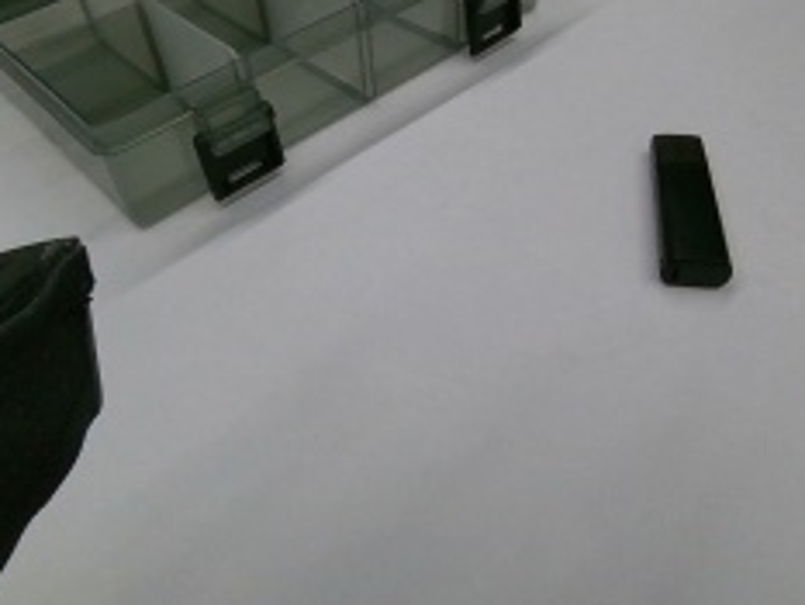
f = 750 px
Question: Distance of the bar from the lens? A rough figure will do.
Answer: roughly 8 in

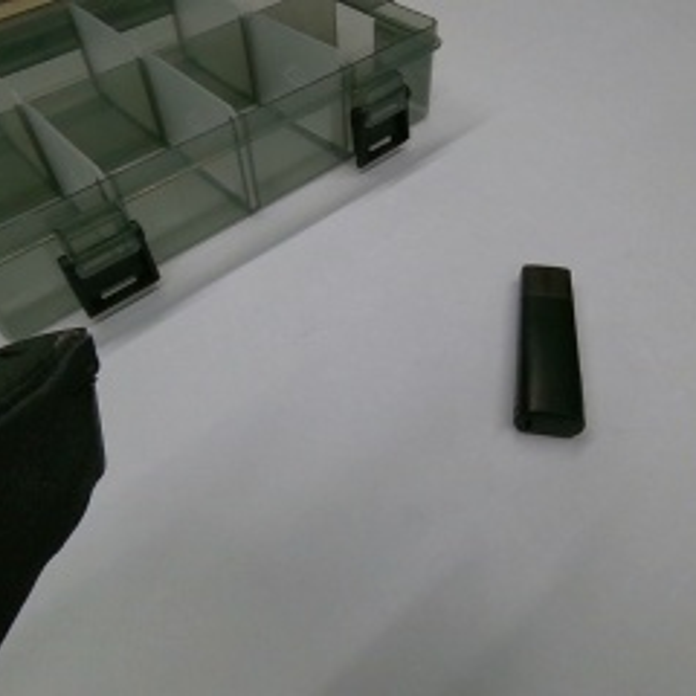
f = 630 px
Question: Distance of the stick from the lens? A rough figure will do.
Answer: roughly 7 in

